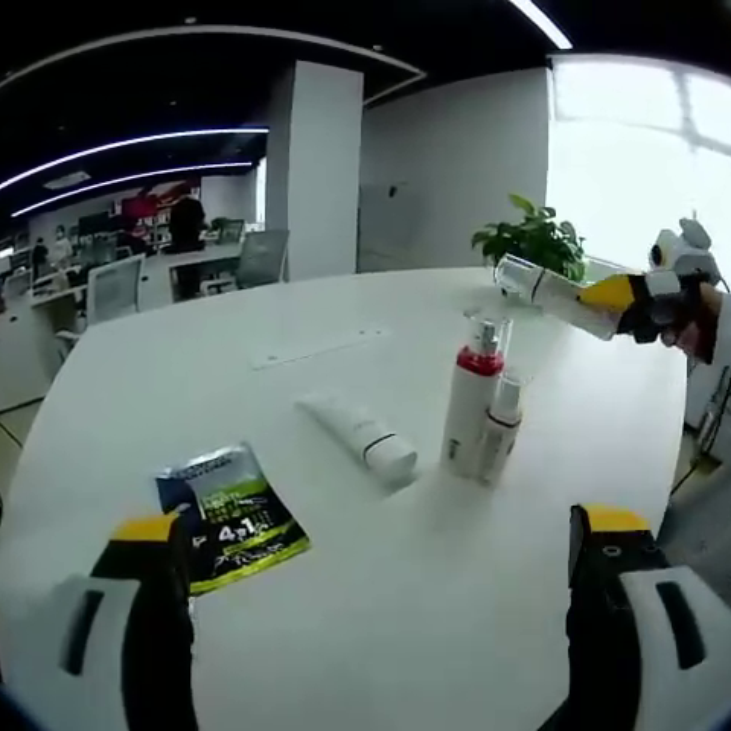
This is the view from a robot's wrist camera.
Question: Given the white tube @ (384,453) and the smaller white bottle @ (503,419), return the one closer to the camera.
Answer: smaller white bottle

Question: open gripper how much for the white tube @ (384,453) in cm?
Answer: 4.5

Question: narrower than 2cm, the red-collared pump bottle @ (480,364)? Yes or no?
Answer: No

